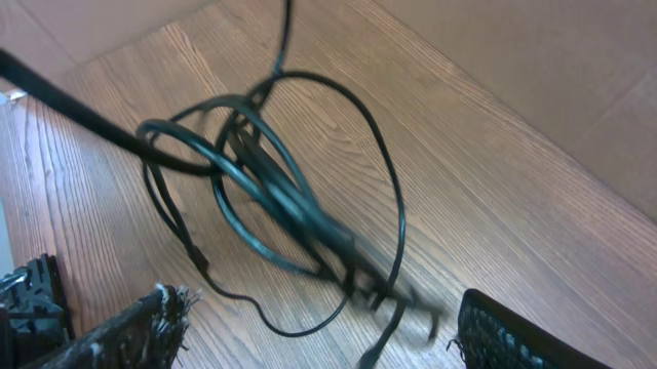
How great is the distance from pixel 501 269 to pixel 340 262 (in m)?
0.22

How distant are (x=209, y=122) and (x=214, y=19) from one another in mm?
293

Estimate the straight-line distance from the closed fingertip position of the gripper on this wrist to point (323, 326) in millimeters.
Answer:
373

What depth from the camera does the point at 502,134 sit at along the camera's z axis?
1.780ft

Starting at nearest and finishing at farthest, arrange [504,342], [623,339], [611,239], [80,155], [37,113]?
[504,342], [623,339], [611,239], [80,155], [37,113]

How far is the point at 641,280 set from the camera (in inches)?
16.76

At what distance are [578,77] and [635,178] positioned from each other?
0.16 meters

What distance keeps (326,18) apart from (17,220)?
2.246 ft

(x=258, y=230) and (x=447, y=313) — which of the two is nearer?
(x=447, y=313)

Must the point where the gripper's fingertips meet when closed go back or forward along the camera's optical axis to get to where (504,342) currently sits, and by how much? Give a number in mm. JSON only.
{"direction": "back", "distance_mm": 24}

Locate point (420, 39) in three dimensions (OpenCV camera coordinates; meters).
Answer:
(0.189, -0.286, 0.659)

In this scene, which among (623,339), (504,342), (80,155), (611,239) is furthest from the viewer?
(80,155)

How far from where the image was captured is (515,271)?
1.460 feet

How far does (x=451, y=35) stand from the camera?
0.59m

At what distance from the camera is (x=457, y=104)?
579mm

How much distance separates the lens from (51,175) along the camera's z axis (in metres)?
0.59

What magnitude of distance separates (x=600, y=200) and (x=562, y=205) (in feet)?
0.18

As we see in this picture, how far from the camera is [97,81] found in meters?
0.69

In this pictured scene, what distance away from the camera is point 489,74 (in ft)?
1.86

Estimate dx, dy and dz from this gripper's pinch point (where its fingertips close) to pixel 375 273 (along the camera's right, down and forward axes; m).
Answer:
(0.068, 0.088, 0.357)

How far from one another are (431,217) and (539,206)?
0.16 metres

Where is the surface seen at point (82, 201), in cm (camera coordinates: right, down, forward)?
(-41.2, 3.1, 55.9)

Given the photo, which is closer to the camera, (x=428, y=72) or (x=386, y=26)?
(x=428, y=72)

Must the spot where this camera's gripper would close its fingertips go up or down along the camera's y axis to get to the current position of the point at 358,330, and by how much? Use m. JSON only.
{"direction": "down", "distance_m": 0.156}

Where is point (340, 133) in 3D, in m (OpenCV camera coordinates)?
(0.026, -0.085, 0.573)

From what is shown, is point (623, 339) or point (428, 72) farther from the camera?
point (428, 72)

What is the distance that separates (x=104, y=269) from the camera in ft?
1.64
